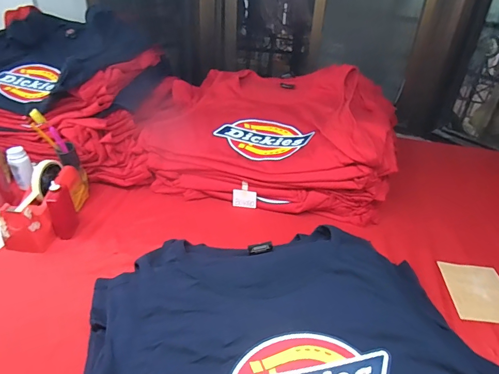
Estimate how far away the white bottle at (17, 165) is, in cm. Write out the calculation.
Endpoints: (10, 147), (28, 189)
Real span ≈ 10.4 cm
Span in pixels = √((28 - 10)² + (189 - 147)²) = 46 px
Focal length ≈ 350 px
Depth = focal length · real span / span in pixels = 350 · 10.4 / 46 = 79.1 cm
